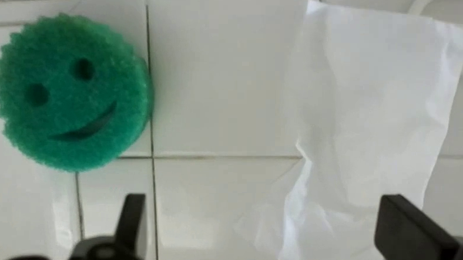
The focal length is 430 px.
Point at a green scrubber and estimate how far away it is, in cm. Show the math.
Position in the image: (72, 93)
Endpoints: (11, 34), (125, 149)
Apparent size = √((125 − 11)² + (149 − 34)²) = 162 px
True size ≈ 9.7 cm
Depth = focal length × true size / apparent size = 430 × 9.7 / 162 = 25.7 cm
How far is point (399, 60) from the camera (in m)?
0.271
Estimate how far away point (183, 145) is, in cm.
30.3
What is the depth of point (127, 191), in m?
0.317
